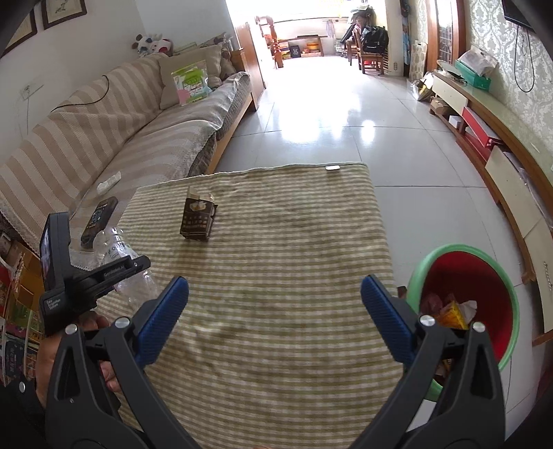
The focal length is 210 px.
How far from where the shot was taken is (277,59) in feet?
8.935

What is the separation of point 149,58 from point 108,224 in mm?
1363

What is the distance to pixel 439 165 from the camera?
90.9 cm

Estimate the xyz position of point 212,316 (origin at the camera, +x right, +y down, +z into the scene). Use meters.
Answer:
(-0.079, 0.127, 0.242)

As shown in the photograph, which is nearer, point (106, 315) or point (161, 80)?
point (106, 315)

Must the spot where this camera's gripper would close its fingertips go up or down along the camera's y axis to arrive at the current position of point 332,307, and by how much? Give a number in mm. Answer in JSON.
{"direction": "down", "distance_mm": 69}

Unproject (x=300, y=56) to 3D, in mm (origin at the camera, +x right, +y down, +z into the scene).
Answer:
(496, -3156, 3312)

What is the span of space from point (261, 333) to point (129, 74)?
1527mm

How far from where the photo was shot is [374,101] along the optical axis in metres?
1.509

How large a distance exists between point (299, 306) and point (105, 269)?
217 mm

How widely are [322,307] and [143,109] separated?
144.6 cm

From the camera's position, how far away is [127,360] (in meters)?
0.044

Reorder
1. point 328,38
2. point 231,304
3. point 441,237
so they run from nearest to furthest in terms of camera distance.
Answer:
point 231,304 → point 441,237 → point 328,38

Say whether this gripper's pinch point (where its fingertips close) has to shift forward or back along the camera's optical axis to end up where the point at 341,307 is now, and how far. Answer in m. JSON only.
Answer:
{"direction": "forward", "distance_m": 0.092}

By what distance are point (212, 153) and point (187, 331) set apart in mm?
804

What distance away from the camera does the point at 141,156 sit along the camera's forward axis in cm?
74.8

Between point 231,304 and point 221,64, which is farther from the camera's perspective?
point 221,64

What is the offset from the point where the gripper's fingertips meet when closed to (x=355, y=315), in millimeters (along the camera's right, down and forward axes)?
(91, 76, 82)

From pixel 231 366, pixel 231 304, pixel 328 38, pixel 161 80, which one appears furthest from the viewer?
pixel 328 38

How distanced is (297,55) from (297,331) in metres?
4.522

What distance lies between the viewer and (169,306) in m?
0.087

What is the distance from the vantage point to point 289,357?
19.6 cm

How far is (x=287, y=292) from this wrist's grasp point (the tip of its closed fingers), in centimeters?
13.2

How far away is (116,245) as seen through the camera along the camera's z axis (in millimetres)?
230

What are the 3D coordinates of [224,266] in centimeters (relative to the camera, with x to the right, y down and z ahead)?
(-7.2, 7.0, 28.8)

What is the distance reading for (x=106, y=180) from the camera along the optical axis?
2.231 ft
